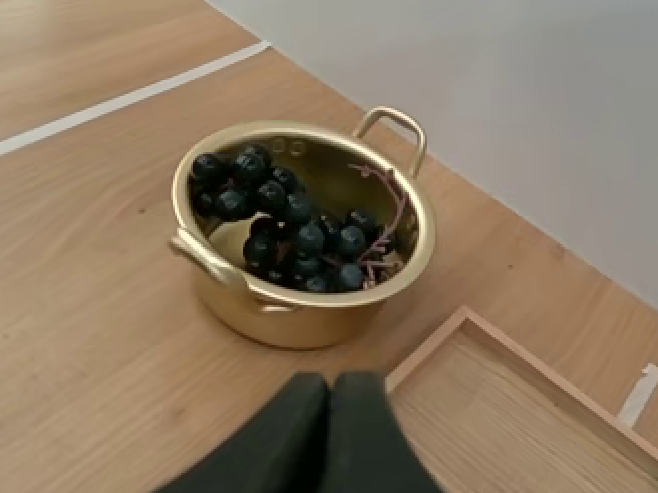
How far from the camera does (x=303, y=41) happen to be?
0.71 meters

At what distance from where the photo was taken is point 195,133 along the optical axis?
0.63 metres

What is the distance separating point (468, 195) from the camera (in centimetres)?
64.9

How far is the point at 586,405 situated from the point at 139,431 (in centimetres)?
26.7

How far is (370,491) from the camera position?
0.08m

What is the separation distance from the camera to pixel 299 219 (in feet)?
1.62

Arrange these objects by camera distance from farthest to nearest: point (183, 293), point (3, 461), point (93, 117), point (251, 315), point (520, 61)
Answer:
point (93, 117) > point (520, 61) > point (183, 293) > point (251, 315) > point (3, 461)

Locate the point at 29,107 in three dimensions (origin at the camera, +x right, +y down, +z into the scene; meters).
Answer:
(-0.224, -0.106, 0.609)

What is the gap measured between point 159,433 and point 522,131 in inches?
13.79

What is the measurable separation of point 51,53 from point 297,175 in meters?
0.26

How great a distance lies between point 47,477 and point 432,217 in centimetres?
26.2

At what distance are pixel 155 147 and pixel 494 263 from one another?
10.82 inches

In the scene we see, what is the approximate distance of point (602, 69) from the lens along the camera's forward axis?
53.5cm

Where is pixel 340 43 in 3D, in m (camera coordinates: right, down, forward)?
(0.010, -0.182, 0.686)

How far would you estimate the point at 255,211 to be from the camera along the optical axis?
0.49 m

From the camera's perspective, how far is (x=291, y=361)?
0.49 metres

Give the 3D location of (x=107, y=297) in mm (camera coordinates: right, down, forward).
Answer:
(-134, 30, 499)

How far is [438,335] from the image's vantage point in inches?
19.72

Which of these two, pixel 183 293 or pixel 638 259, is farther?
pixel 638 259

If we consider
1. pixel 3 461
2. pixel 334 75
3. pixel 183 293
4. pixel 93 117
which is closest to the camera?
pixel 3 461

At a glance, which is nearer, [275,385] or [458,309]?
[275,385]

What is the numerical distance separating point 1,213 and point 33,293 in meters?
0.07
